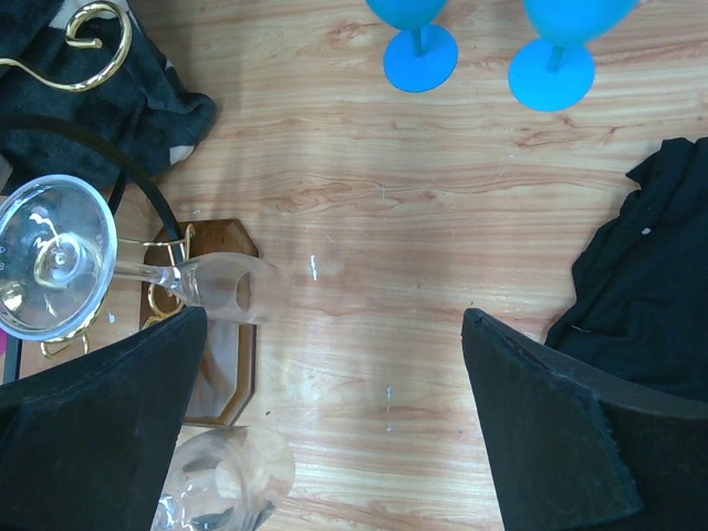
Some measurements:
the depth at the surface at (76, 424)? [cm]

About 8.0 centimeters.

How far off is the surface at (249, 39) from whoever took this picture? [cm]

About 49.7 centimeters.

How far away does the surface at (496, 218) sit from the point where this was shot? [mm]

About 400 millimeters.

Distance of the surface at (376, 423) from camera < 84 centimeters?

Yes.

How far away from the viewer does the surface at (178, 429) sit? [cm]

About 12.8 centimeters.

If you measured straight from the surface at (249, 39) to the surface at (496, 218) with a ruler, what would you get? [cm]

About 34.9 centimeters.

